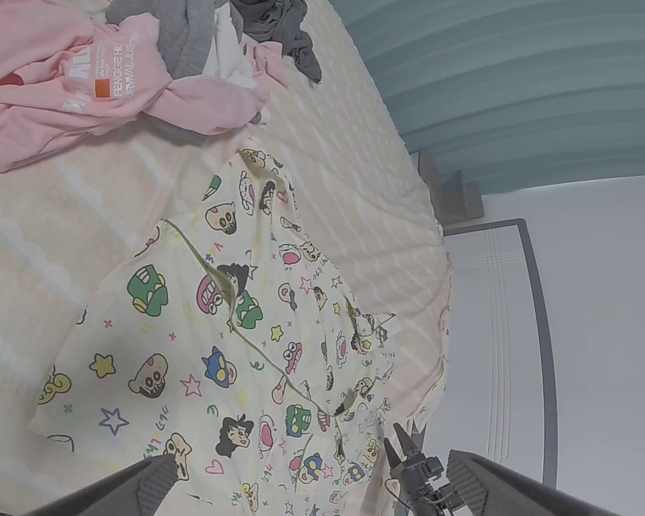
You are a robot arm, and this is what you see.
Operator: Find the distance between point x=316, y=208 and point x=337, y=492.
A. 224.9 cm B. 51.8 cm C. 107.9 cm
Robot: B
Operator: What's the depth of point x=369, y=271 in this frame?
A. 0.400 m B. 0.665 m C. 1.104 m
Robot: B
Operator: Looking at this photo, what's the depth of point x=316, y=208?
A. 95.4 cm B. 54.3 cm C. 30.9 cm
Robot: B
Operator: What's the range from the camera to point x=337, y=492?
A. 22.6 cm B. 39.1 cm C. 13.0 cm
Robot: B
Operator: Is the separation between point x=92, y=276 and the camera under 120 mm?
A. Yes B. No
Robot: B
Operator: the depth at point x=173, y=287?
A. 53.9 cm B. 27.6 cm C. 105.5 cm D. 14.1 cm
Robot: B
